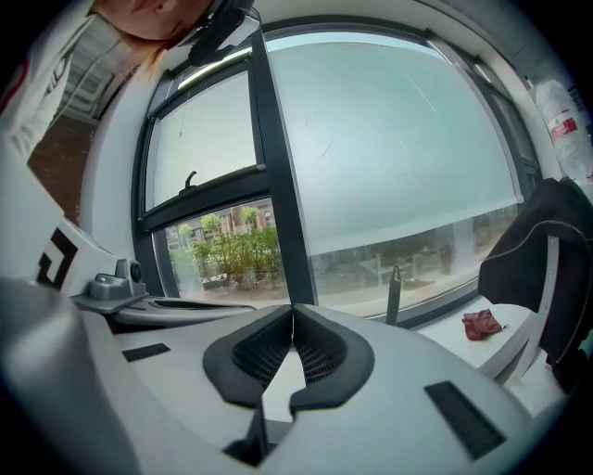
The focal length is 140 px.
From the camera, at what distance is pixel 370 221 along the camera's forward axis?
0.471 m

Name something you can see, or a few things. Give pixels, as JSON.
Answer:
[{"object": "window glass", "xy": [399, 159]}]

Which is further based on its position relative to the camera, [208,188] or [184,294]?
[184,294]

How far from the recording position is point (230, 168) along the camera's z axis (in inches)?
19.62

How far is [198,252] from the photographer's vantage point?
1.981 ft

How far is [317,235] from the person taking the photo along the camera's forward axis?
0.502m

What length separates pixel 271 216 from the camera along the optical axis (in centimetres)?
52.0

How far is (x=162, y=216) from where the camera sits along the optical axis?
544mm

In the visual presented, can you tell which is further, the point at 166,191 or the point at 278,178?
the point at 166,191

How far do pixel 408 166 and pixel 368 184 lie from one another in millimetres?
198

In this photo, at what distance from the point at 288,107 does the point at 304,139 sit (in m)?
0.189

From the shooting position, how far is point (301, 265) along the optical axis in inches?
16.30

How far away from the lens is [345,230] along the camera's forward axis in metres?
0.487

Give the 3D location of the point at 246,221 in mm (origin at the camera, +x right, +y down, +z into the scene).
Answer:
(-179, -59, 544)

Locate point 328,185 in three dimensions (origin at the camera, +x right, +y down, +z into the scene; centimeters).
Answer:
(13.1, -18.4, 48.5)

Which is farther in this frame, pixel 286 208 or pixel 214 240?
pixel 214 240

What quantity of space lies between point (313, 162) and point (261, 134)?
0.209 meters

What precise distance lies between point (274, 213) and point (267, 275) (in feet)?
0.869
